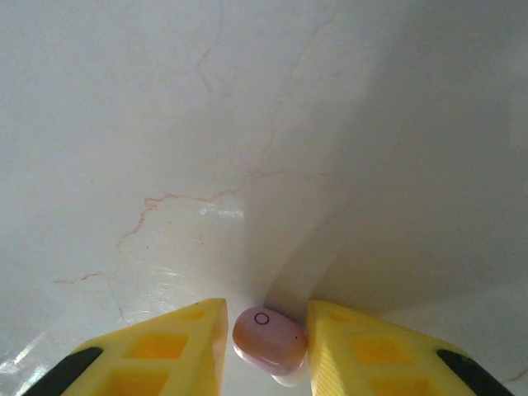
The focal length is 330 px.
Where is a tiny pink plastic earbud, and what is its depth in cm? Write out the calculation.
Pixel: (270, 341)
Edges: (235, 323), (303, 358)
Apparent span = sqrt((303 - 235)^2 + (358 - 323)^2) = 76 px
True span ≈ 2.1 cm
Depth = focal length * true span / apparent span = 330 * 2.1 / 76 = 9.1 cm
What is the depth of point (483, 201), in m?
0.061
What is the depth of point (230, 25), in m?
0.064
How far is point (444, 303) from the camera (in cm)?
7.4
